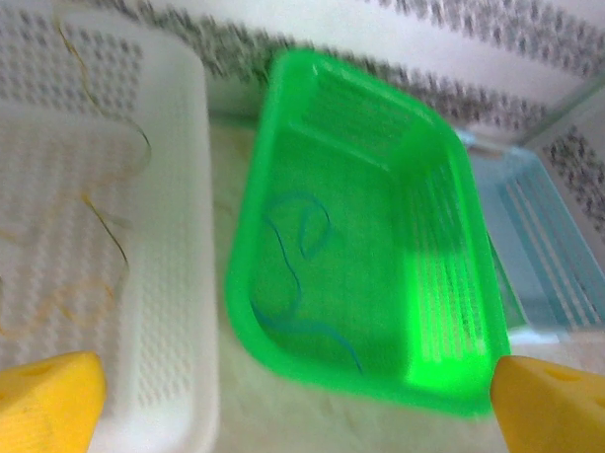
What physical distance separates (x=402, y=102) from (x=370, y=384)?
358 mm

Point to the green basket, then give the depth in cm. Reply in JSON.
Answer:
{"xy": [459, 189], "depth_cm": 46.0}

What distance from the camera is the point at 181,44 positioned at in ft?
1.125

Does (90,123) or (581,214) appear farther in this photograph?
(581,214)

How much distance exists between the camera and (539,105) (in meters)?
0.702

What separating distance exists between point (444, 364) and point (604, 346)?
0.389 meters

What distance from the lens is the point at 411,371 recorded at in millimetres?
403

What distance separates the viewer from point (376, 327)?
413 mm

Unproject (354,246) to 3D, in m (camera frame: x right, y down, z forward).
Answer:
(0.061, 0.023, 0.456)

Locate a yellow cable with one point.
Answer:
(102,220)

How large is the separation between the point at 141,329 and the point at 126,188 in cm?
13.8

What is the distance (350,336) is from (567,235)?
392mm

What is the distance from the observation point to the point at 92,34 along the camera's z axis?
319mm

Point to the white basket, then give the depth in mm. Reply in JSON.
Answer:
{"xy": [184, 289], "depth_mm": 251}

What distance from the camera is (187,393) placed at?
214 mm

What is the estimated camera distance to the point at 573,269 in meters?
0.551

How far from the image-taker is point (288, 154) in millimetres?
482

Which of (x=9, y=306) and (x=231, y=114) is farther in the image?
(x=231, y=114)

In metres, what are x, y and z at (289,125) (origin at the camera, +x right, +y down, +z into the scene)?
(-0.017, -0.130, 0.503)

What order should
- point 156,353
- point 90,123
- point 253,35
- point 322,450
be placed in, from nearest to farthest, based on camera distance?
point 156,353 < point 322,450 < point 90,123 < point 253,35
